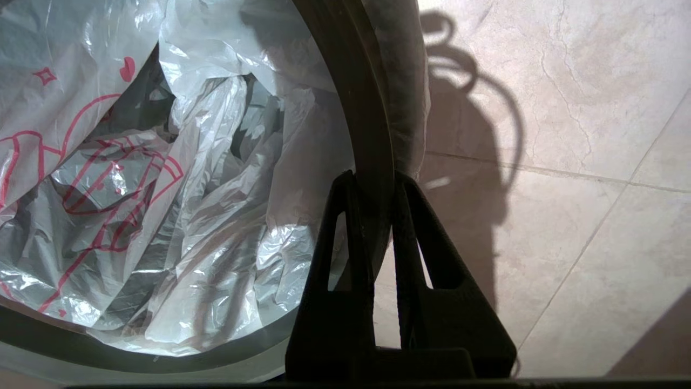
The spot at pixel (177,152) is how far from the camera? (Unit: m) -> 0.233 metres.
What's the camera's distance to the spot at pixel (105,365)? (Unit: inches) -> 6.9 inches.
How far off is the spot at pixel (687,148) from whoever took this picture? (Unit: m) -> 0.380 metres.
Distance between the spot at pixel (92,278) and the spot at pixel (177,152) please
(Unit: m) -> 0.092 metres.
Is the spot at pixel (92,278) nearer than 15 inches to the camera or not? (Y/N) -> Y.
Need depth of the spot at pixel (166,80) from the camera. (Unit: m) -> 0.234 metres.
